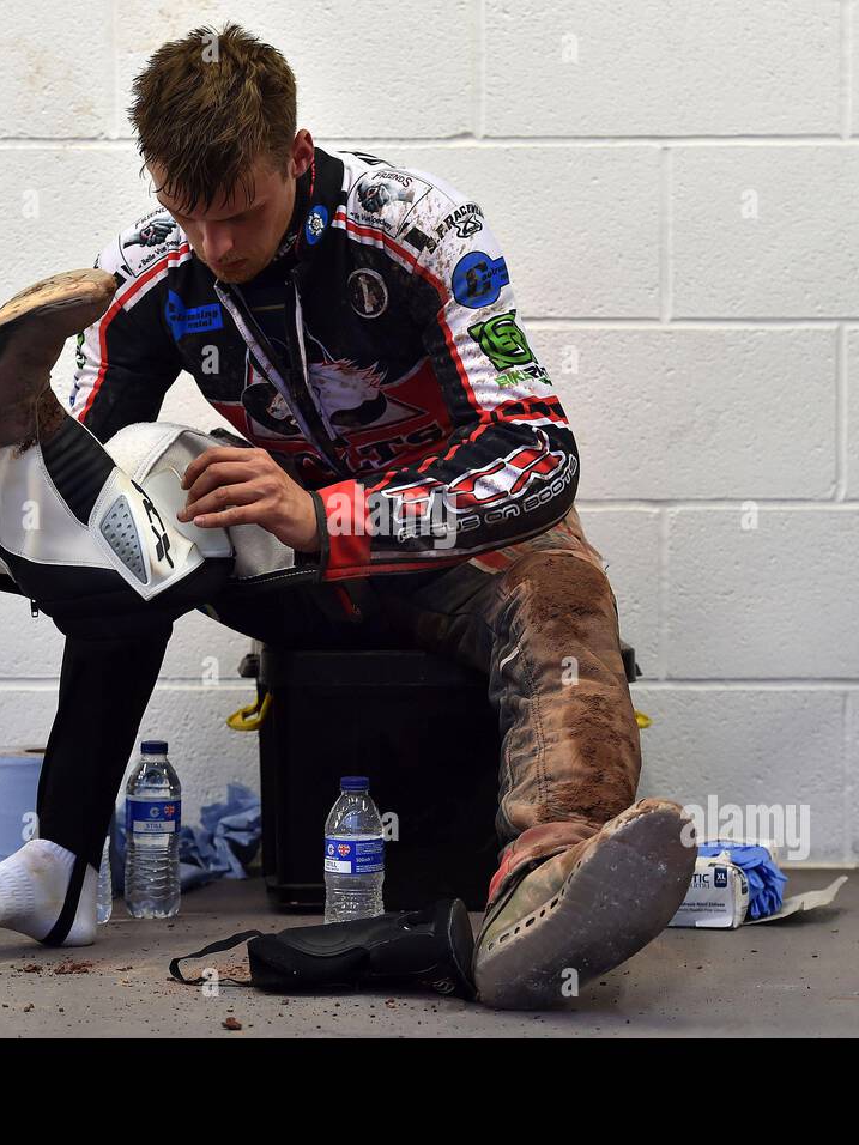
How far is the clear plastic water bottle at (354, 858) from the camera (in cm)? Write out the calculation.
Opposite edges: (354, 776), (353, 921)
Actual size ≈ 19.1 cm
Apparent size = √((354 - 353)² + (921 - 776)²) = 145 px
Focal length ≈ 1570 px
Distance from the camera = focal length × actual size / apparent size = 1570 × 19.1 / 145 = 206.8 cm
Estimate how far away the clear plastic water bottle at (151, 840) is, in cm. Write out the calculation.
Opposite edges: (152, 739), (151, 920)
Actual size ≈ 25.7 cm
Apparent size = √((152 - 151)² + (920 - 739)²) = 181 px
Distance from the camera = focal length × actual size / apparent size = 1570 × 25.7 / 181 = 222.9 cm
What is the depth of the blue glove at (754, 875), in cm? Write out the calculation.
Opposite edges: (709, 842), (767, 918)
Actual size ≈ 13.3 cm
Apparent size = √((767 - 709)² + (918 - 842)²) = 96 px
Distance from the camera = focal length × actual size / apparent size = 1570 × 13.3 / 96 = 217.5 cm
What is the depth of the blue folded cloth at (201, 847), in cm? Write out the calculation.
Opposite edges: (108, 854), (261, 830)
Actual size ≈ 24.5 cm
Apparent size = √((261 - 108)² + (854 - 830)²) = 155 px
Distance from the camera = focal length × actual size / apparent size = 1570 × 24.5 / 155 = 248.2 cm
